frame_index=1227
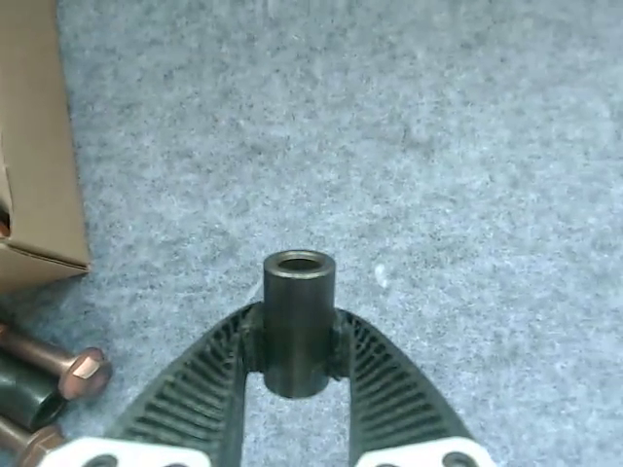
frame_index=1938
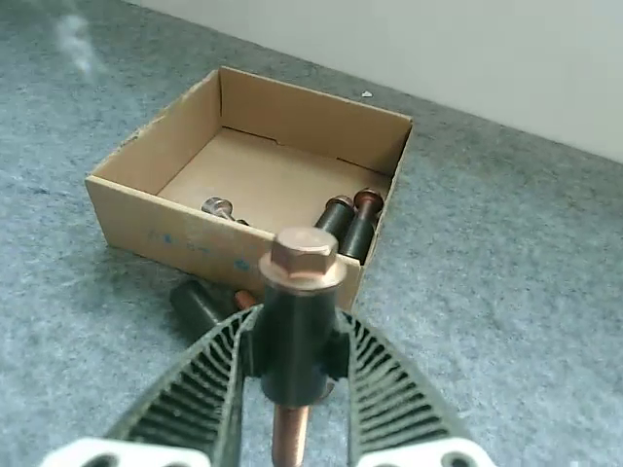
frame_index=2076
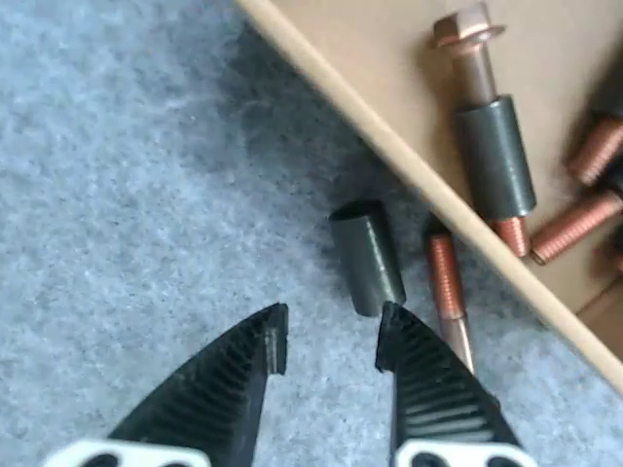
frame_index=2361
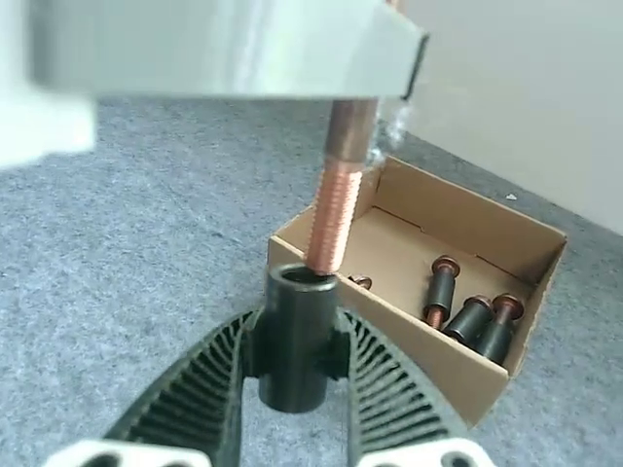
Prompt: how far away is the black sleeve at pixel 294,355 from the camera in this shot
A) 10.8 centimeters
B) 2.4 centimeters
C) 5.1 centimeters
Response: A

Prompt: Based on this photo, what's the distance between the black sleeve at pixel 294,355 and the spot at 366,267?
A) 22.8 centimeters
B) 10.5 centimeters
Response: A

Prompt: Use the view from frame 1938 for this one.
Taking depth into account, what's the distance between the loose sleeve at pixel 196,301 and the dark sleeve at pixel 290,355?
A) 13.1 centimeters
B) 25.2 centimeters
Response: A

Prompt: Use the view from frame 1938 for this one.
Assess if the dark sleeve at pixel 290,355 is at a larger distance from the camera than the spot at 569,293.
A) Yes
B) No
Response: B

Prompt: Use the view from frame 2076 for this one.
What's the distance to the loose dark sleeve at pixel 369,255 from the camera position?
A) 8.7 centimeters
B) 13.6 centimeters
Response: B

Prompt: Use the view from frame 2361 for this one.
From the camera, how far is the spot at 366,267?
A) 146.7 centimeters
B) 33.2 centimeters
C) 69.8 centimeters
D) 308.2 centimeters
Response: B

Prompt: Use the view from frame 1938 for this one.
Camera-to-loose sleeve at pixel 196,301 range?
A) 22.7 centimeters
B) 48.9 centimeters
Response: A

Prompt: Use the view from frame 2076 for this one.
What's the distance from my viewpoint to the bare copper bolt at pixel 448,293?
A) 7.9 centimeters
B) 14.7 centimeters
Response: B

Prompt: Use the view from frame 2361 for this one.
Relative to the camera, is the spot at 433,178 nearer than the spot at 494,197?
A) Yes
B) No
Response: A

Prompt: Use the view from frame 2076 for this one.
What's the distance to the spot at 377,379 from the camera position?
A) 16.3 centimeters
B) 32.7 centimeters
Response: A

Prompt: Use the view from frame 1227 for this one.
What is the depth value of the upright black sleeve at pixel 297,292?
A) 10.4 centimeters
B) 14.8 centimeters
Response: A

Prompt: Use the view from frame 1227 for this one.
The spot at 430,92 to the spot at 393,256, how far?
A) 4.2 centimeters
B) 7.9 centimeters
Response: B

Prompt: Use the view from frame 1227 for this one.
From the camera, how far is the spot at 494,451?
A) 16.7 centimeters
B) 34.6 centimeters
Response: A

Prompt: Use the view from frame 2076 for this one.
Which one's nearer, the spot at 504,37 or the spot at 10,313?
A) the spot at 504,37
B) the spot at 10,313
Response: A

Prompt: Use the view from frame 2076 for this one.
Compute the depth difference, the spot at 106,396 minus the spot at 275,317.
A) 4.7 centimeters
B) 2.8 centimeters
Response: A

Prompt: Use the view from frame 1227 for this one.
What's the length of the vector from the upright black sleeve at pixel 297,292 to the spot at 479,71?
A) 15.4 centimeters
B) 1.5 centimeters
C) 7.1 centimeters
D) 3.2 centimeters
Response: A

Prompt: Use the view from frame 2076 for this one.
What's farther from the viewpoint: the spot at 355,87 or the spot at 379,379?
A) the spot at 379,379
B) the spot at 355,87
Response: A

